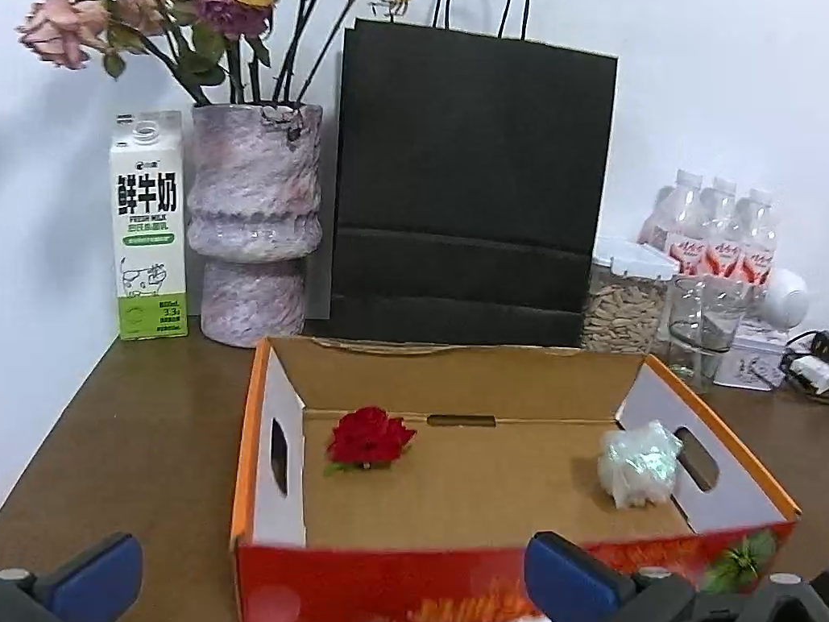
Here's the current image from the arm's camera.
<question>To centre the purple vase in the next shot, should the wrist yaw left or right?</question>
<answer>left</answer>
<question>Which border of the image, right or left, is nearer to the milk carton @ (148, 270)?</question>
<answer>left</answer>
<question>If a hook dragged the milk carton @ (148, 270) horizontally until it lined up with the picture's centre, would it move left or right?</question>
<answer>right</answer>
